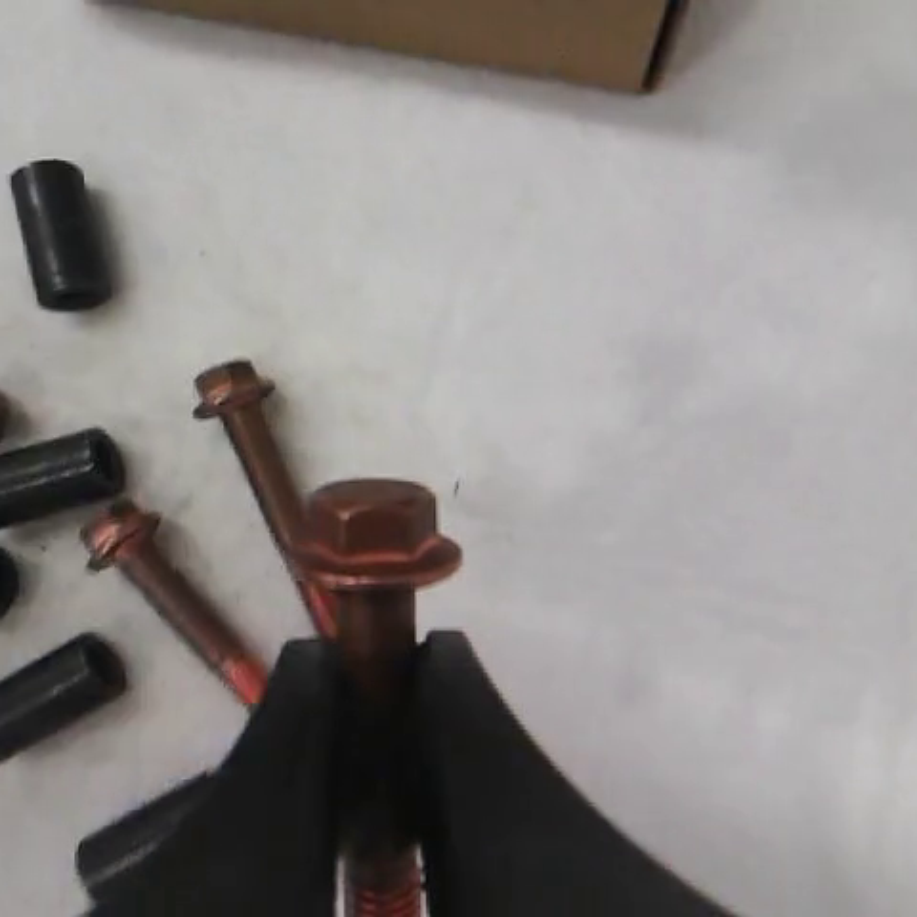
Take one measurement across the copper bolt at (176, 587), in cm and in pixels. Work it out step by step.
Actual size ≈ 5.1 cm
Edge pixels: (98, 518), (263, 663)
Apparent size = √((263 - 98)² + (663 - 518)²) = 220 px
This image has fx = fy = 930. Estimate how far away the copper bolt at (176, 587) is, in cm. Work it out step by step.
Distance from the camera = focal length × actual size / apparent size = 930 × 5.1 / 220 = 21.6 cm
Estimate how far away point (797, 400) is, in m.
0.21
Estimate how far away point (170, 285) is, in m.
0.24
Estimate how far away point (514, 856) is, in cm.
7.0
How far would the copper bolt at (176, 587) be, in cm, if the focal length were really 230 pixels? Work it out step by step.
Distance from the camera = focal length × actual size / apparent size = 230 × 5.1 / 220 = 5.3 cm
